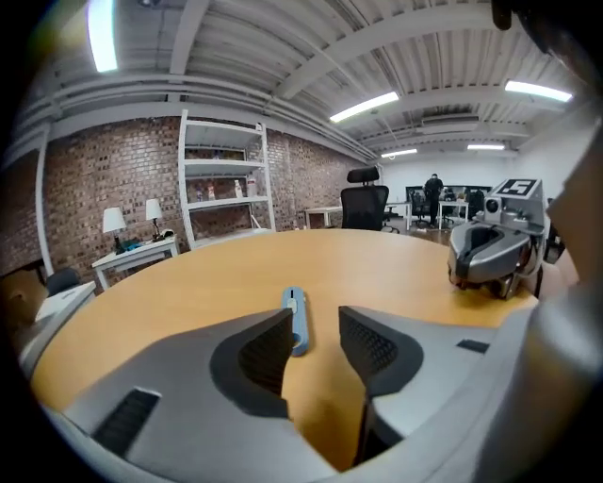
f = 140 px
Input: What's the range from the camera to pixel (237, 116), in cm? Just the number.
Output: 169.8
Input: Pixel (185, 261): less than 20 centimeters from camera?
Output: no
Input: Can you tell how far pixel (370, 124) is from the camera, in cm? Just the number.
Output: 292.6
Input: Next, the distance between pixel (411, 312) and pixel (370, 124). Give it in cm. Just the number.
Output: 431.0
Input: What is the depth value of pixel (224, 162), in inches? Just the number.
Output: 47.2
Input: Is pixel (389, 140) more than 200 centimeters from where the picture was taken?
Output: yes
